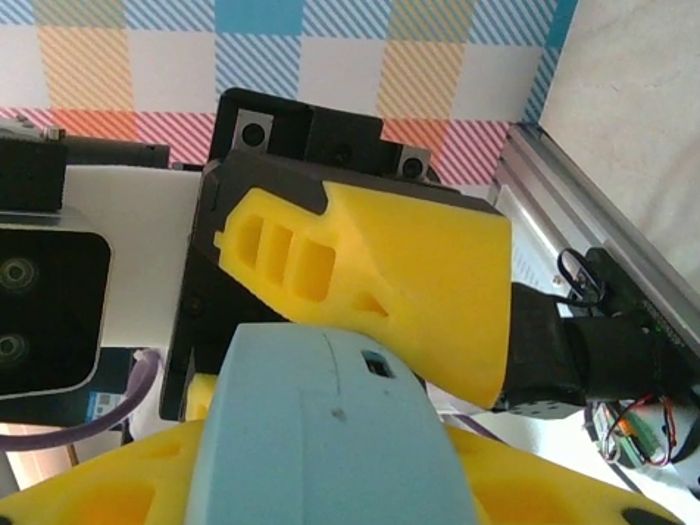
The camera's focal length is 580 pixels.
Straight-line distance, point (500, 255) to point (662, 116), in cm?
41.7 cm

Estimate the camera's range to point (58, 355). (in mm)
133 mm

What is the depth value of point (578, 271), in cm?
52.5 cm

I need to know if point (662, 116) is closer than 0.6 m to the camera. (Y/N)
Y

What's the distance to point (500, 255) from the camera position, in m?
0.094 m

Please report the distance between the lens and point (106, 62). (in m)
0.557 m

